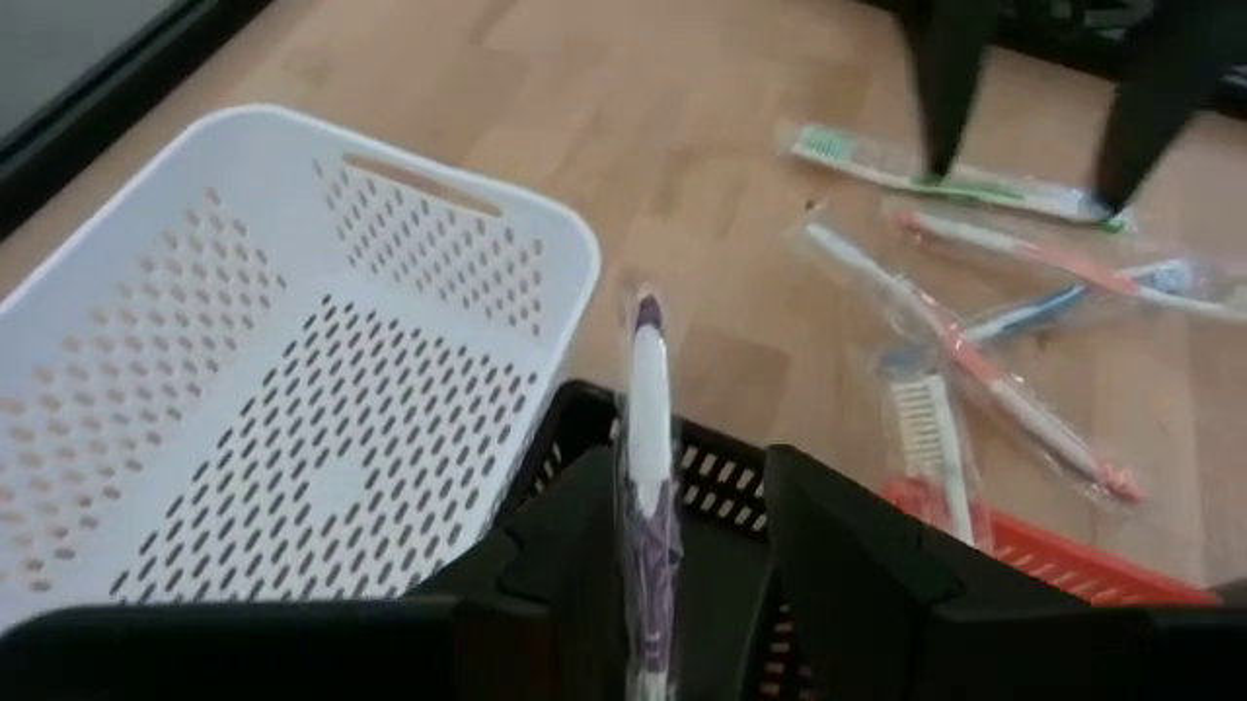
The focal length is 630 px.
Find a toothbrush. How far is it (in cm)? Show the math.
Pixel: (1041, 421)
Edges: (828, 229), (1137, 503)
Apparent size = sqrt((1137 - 828)^2 + (503 - 229)^2) = 413 px
True size: about 18.1 cm
Depth = focal length * true size / apparent size = 630 * 18.1 / 413 = 27.6 cm
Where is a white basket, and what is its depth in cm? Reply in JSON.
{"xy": [287, 333], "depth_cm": 26.3}
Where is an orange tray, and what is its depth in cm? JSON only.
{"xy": [1072, 565], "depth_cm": 20.2}
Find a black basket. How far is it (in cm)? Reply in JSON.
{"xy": [721, 460], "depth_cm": 22.4}
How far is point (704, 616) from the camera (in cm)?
23.1
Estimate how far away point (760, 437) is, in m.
0.267
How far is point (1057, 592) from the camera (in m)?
0.060
